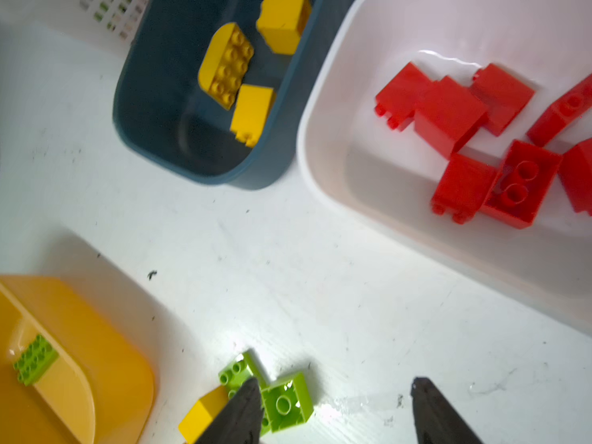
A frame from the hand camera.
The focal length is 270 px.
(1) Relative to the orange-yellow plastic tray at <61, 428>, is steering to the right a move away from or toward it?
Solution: away from
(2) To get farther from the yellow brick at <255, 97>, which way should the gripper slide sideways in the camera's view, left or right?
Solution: right
